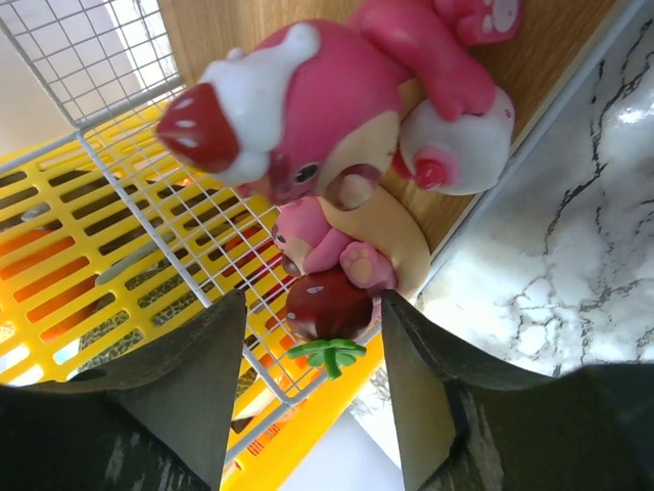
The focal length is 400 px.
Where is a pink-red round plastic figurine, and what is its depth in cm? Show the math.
Location: (289, 120)
Edge pixels: (338, 24), (338, 208)
Span in pixels = 208 − 24 = 184 px
Physical span ≈ 3.1 cm
Distance = focal length × physical span ÷ span in pixels = 400 × 3.1 ÷ 184 = 6.7 cm
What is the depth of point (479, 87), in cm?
7.0
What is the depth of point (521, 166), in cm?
11.0
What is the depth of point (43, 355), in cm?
21.2
